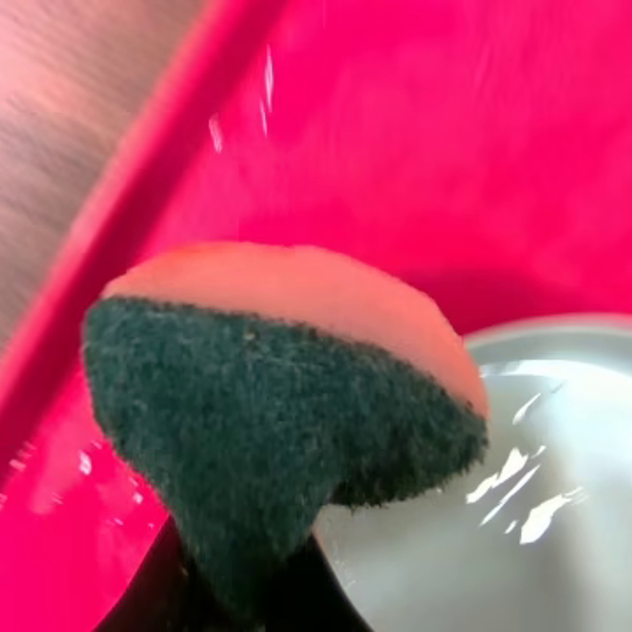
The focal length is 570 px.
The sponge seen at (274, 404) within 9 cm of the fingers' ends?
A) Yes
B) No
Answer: A
